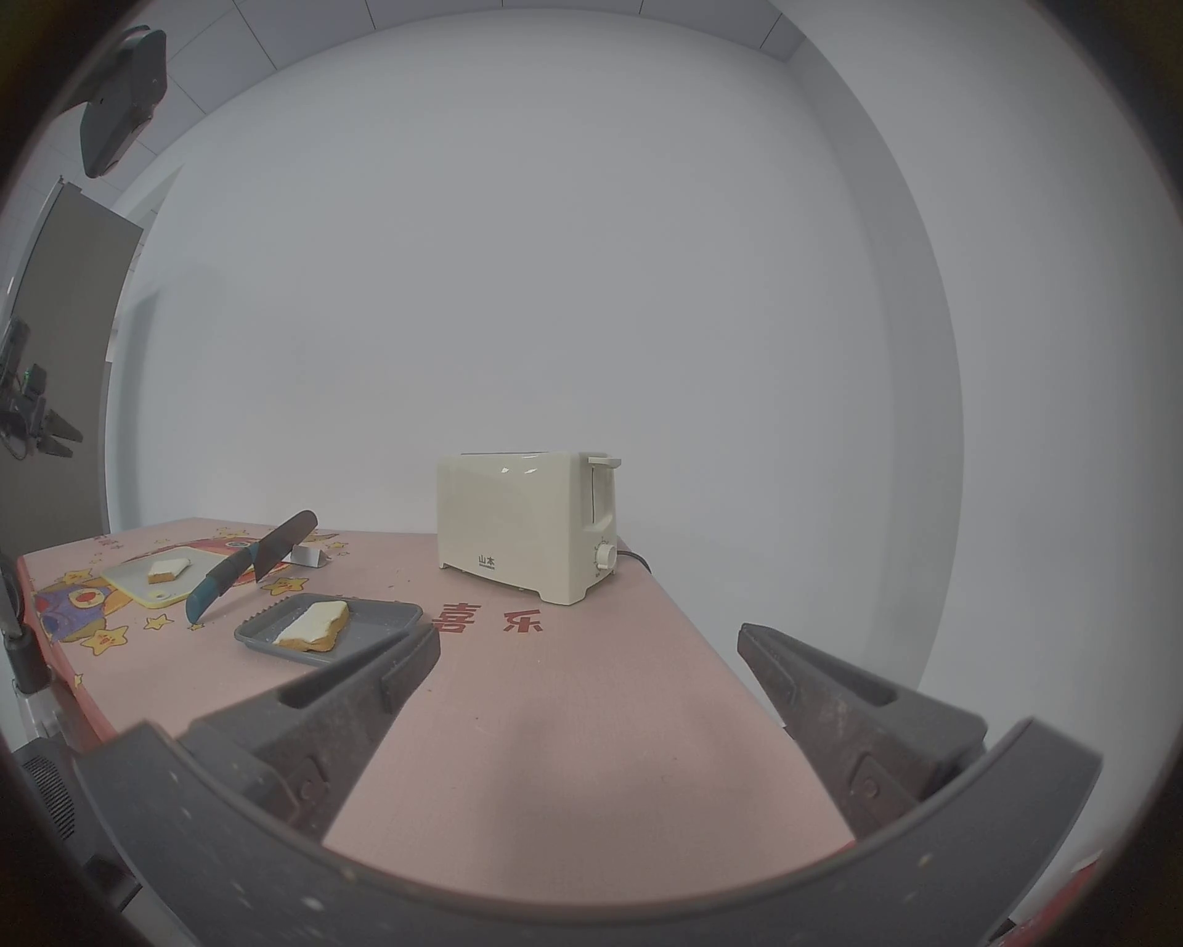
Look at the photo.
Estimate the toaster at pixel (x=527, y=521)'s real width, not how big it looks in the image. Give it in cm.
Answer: Approximately 14.8 centimeters.
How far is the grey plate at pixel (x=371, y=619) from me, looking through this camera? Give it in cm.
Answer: The camera is 25.5 centimeters from the grey plate at pixel (x=371, y=619).
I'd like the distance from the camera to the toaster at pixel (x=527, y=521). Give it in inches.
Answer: Looks like 13.2 inches.
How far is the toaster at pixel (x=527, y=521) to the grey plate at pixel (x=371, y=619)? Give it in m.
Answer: The distance is about 0.187 meters.
